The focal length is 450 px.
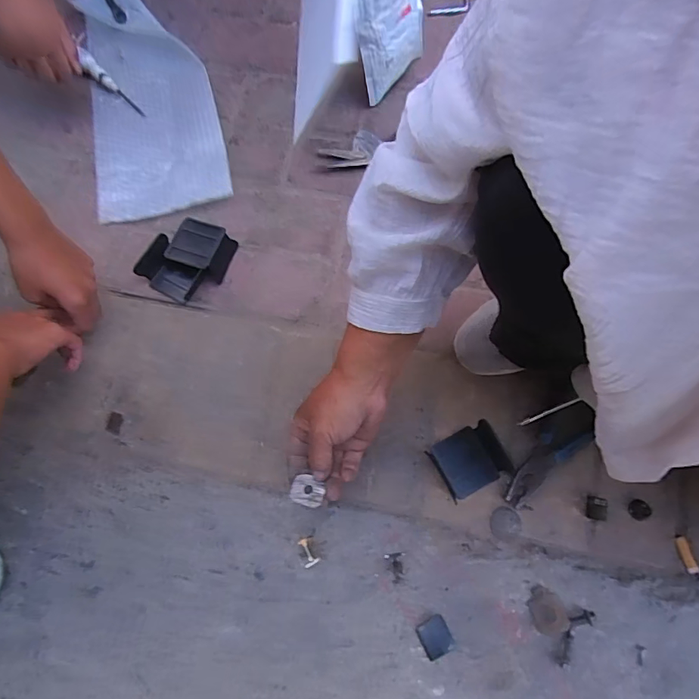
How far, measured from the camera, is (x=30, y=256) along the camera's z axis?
0.483 metres

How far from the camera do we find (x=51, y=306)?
0.530 meters

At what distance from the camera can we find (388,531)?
1.707ft

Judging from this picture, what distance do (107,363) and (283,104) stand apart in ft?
1.547

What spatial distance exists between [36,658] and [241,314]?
1.455 feet

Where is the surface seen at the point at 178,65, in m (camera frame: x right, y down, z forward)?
(-0.265, -0.441, 0.696)

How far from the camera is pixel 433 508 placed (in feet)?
1.741

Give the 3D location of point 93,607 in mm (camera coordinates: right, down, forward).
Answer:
(-284, 286, 497)

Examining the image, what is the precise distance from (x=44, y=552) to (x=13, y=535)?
0.043 meters

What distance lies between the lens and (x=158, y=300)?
2.010ft

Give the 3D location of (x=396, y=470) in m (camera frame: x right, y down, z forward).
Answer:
(0.057, 0.147, 0.543)

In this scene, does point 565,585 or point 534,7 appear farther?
point 565,585

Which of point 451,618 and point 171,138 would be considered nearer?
point 451,618

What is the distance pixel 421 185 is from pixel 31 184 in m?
0.641

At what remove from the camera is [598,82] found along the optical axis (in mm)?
160

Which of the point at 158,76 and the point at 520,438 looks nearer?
the point at 520,438

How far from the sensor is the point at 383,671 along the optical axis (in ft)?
1.576

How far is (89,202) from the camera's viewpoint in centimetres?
65.1

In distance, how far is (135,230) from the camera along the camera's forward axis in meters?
0.648

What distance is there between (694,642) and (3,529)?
30.80 inches

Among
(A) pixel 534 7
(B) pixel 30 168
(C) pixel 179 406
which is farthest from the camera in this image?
(B) pixel 30 168

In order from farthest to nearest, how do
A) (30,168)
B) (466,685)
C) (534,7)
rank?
(30,168) → (466,685) → (534,7)

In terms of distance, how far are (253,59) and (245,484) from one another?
0.653 m
